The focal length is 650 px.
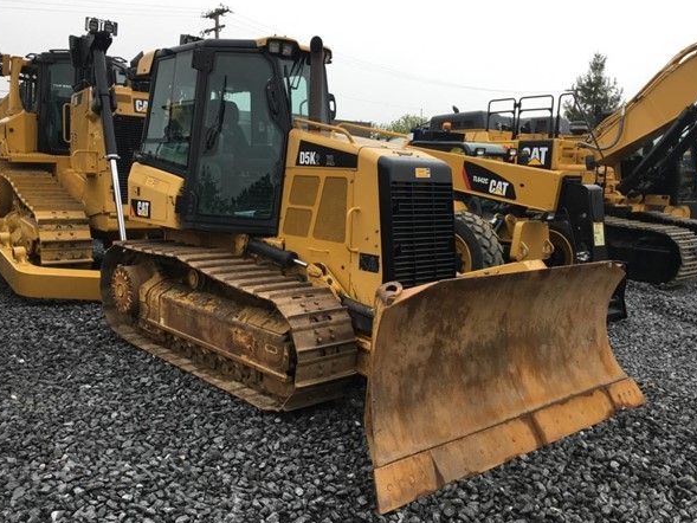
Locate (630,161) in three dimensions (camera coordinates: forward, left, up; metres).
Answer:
(12.20, -5.29, 1.88)

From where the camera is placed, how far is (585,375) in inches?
188

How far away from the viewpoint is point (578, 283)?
4797 millimetres

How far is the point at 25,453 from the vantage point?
12.8 ft

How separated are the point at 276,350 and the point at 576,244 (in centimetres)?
460

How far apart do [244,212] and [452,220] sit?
174 centimetres

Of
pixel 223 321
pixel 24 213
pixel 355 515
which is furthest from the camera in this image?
pixel 24 213

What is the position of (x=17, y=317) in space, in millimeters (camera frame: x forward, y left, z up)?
(6859, 3529, -598)

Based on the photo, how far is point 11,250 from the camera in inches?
317

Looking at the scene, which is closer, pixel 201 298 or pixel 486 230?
pixel 201 298

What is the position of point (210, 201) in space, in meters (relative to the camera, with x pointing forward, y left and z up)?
(5.54, 1.19, 0.51)

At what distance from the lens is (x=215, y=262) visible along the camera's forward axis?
5.22 metres

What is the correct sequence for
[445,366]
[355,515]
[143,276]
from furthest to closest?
[143,276], [445,366], [355,515]

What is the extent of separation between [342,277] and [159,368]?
5.93ft

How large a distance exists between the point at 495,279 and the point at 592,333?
1.41 metres

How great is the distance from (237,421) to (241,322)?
2.41 ft

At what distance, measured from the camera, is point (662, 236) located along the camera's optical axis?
10.4m

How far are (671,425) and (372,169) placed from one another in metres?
2.80

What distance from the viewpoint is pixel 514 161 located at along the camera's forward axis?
31.4 feet

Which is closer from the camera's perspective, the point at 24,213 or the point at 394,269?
the point at 394,269

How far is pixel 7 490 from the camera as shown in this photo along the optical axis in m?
3.49

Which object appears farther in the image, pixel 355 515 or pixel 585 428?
pixel 585 428

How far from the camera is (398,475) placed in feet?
11.3
